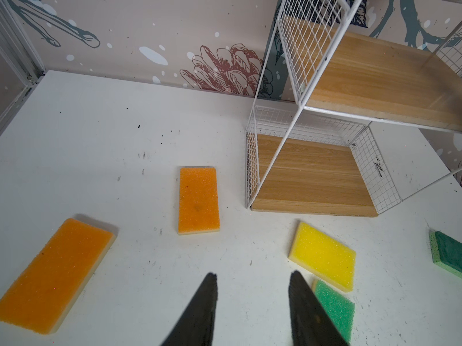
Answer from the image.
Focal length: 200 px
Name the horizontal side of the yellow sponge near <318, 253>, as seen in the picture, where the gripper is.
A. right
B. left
B
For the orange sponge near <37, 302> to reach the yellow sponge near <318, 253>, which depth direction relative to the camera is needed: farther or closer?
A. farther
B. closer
A
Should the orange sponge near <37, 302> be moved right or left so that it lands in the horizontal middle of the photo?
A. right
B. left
A
